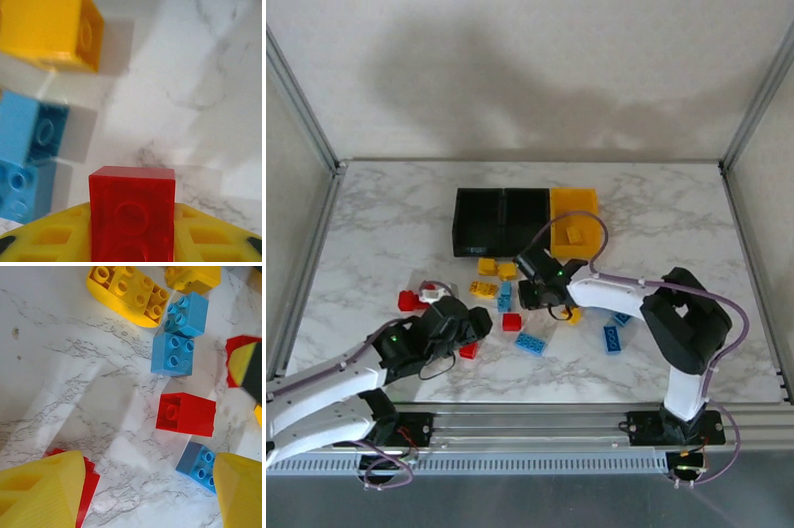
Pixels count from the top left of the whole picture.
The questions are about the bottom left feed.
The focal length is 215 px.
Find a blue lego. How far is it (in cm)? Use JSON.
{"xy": [199, 461], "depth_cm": 19.1}
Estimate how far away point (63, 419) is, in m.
0.152
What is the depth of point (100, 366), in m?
0.167
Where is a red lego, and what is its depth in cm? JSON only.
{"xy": [186, 415], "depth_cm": 16.9}
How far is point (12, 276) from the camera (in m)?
0.138
